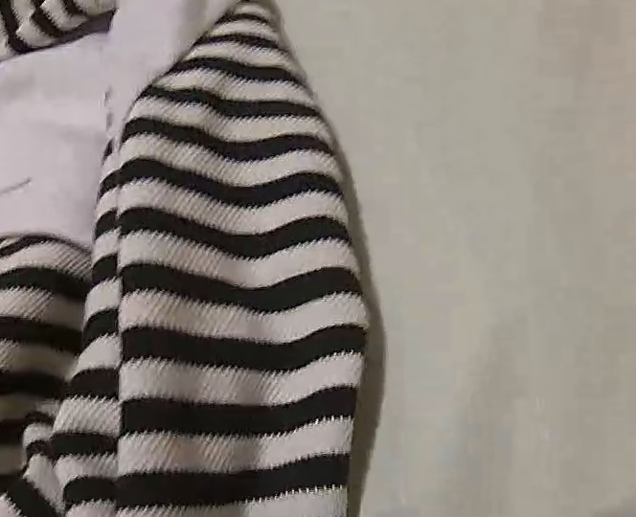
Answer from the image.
[request] How far does point [122, 7] sit from point [624, 229]?
(a) 13.9 centimeters
(b) 20.3 centimeters
(c) 29.8 centimeters
(d) 43.7 centimeters
[reply] (b) 20.3 centimeters
[request] Can you tell how far point [624, 229] is from the camera?
(a) 19.8 centimeters
(b) 12.5 centimeters
[reply] (a) 19.8 centimeters
[request] What's the straight distance from point [148, 402] over to point [581, 345]?
(a) 21.5 centimeters
(b) 11.4 centimeters
[reply] (b) 11.4 centimeters
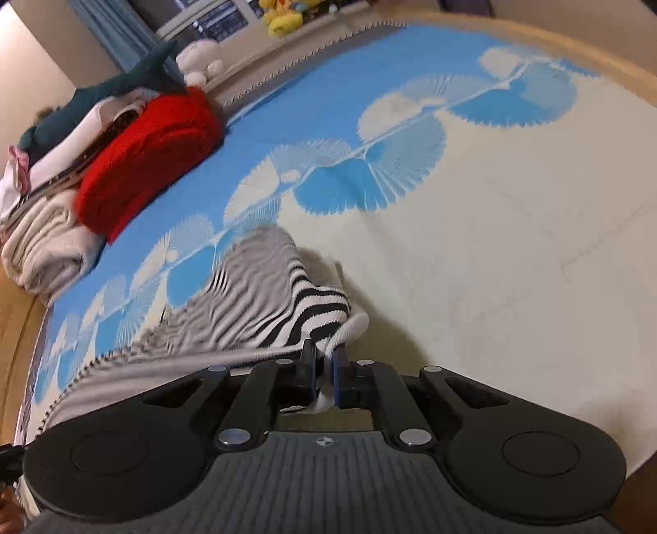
[request] How far does point [74, 318] sit from point [201, 191]?
(a) 62.5 centimeters
(b) 25.8 centimeters
(c) 40.1 centimeters
[reply] (a) 62.5 centimeters
[request] Can you tell how far point [491, 286] is from the camera?
(a) 12.4 centimeters
(b) 25.0 centimeters
[reply] (b) 25.0 centimeters
[request] What's the straight distance from point [433, 361] over to point [270, 71]?
(a) 242.4 centimeters
(b) 442.3 centimeters
(c) 132.8 centimeters
[reply] (c) 132.8 centimeters
